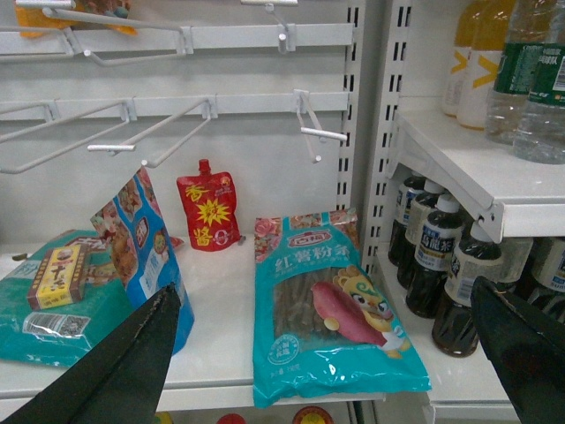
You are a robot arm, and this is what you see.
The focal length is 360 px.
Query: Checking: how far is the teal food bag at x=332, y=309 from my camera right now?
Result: 46.9 centimetres or so.
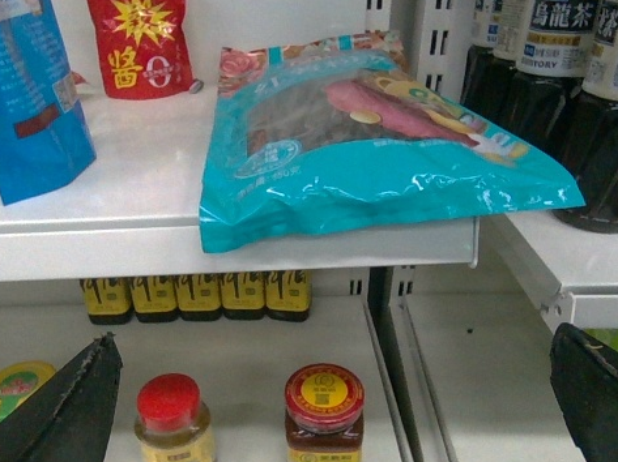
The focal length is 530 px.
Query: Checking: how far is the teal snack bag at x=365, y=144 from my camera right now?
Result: 30.8 centimetres or so.
